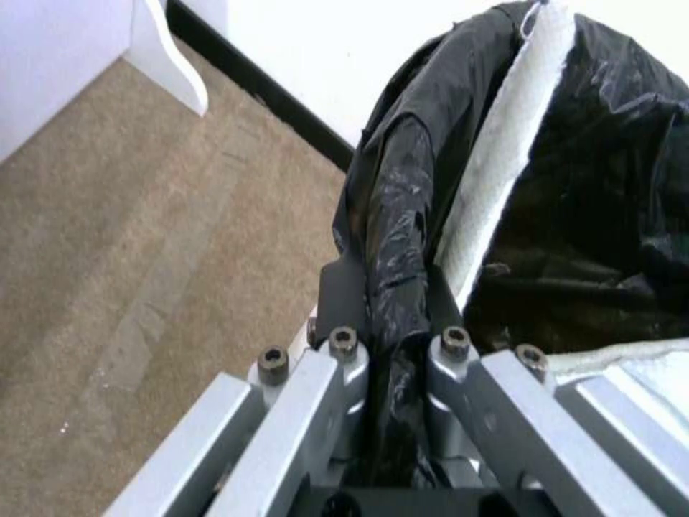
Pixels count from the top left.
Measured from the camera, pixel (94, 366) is 40 centimeters away.
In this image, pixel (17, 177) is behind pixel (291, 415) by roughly 35 centimeters.
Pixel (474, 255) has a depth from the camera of 14 centimeters.
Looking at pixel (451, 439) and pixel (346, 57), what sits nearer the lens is pixel (451, 439).
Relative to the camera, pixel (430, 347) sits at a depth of 10 centimeters.
